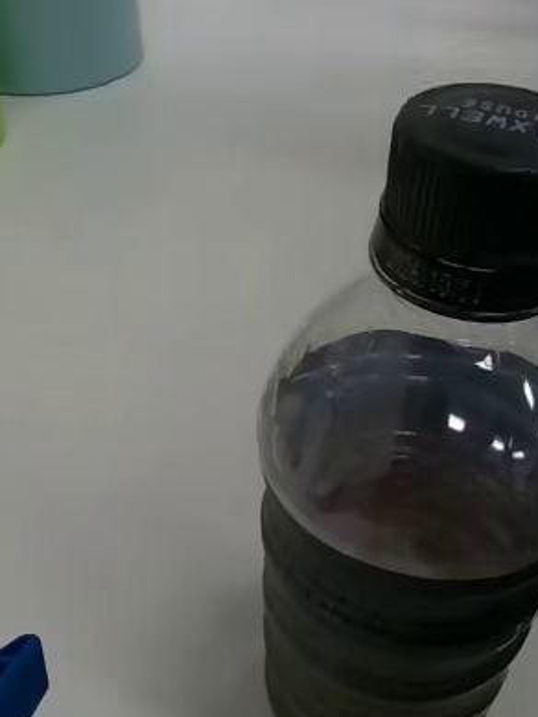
### Okay, point (183, 369) versus point (509, 268): which one's closer to the camera?
Point (509, 268).

### the depth at point (8, 459)?
~305 millimetres.

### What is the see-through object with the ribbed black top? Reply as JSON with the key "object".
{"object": "plastic bottle"}

### Could you estimate how far point (398, 39) is from the camera?
~670 millimetres.

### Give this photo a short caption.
Dark-capped bottle on a pale tabletop

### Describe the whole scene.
A clear plastic bottle with a black screw cap stands on a plain, pale surface, cut off by the right edge of the view. The base of a blue-grey rounded object shows at the top left, with a bit of green beside it at the edge. A piece of something dark blue pokes in at the bottom left.

### depth from camera for the bottle at (432, 535)
~119 millimetres.

